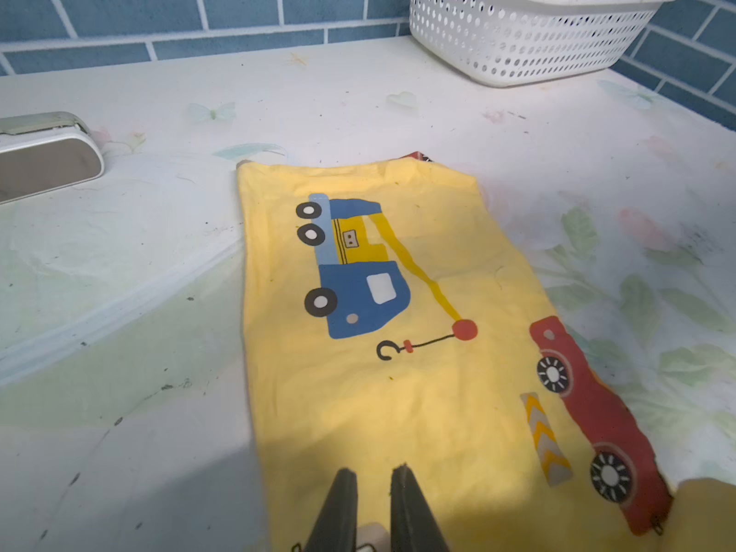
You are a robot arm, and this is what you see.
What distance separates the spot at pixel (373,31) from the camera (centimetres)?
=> Around 45.5 cm.
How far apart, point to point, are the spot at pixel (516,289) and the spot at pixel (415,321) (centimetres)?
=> Around 7.5 cm.
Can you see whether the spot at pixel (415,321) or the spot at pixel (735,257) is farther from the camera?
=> The spot at pixel (735,257).
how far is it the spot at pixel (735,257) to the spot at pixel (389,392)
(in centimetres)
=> Around 31.9 cm.
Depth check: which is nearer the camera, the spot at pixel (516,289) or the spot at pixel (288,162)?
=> The spot at pixel (516,289).
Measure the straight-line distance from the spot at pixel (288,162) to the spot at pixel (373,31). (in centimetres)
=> Around 32.0 cm.
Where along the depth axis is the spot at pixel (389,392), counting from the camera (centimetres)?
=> Around 14.2 cm.
